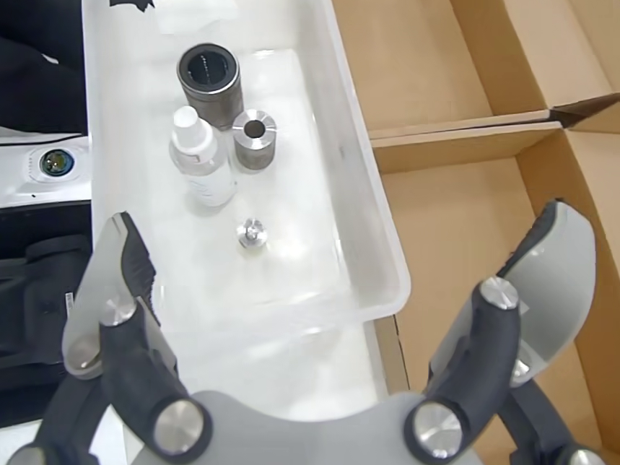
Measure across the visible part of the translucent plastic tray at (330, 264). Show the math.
Physical span ≈ 19.1 cm
Edges: (92, 177), (363, 124)
Apparent span = √((363 - 92)² + (177 - 124)²) = 276 px
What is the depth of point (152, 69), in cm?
35.7
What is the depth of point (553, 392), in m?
0.32
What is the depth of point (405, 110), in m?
0.38
